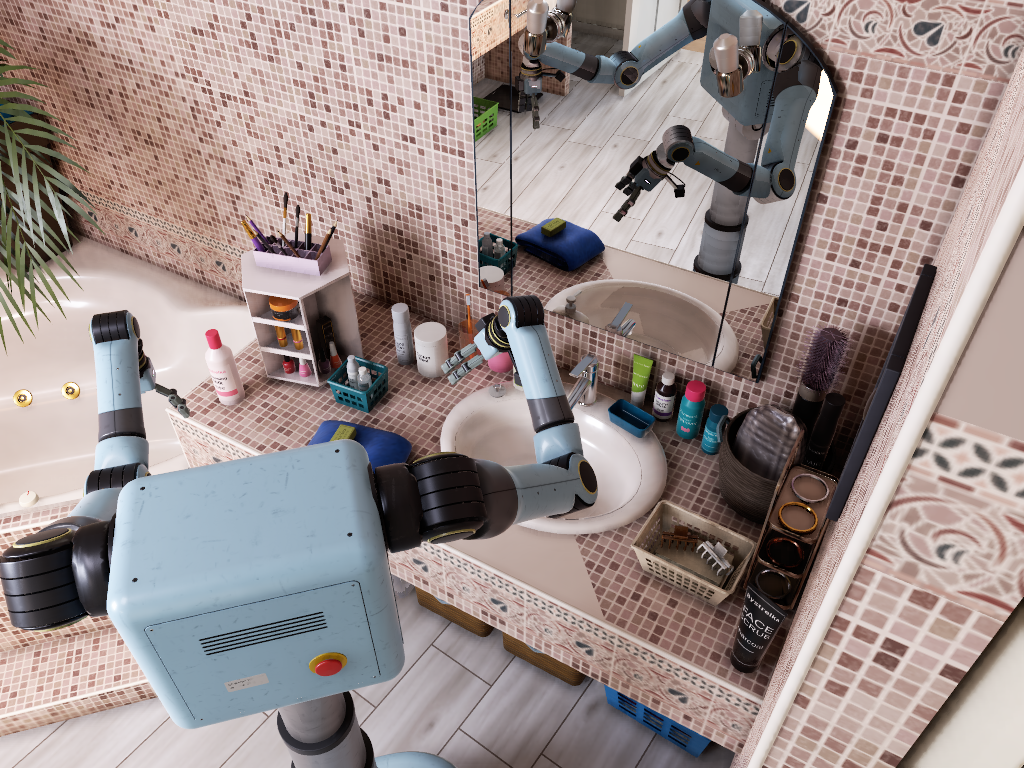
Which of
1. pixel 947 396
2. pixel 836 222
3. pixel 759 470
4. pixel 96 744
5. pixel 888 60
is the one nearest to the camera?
pixel 947 396

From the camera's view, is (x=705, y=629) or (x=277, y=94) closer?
(x=705, y=629)

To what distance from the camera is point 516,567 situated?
166.5 cm

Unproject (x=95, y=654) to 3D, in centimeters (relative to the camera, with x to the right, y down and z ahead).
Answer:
(-116.3, 75.6, 230.7)

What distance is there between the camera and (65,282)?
9.218 feet

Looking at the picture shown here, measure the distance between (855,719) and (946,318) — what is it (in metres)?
0.372

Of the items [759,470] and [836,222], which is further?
[759,470]

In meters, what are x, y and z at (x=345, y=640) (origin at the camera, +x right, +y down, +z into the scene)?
(-0.206, 0.318, 1.023)

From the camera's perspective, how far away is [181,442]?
6.811ft

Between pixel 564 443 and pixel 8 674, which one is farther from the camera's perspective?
pixel 8 674

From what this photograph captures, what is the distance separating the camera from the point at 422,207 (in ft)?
6.604

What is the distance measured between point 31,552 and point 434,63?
1.237m

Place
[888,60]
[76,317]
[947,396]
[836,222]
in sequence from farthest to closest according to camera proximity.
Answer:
[76,317]
[836,222]
[888,60]
[947,396]

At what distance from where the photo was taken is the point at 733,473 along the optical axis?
1692mm

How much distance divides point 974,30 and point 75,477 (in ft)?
8.997

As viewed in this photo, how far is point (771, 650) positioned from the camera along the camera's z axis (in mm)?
1529

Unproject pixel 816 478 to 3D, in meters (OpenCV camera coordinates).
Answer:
(0.571, 0.177, 1.549)

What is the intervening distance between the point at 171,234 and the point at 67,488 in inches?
35.42

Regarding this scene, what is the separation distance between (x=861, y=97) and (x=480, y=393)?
1051 millimetres

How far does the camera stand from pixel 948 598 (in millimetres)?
589

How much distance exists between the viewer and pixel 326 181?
6.997ft

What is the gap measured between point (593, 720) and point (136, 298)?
199.0 cm

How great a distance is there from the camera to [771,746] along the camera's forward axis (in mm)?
825
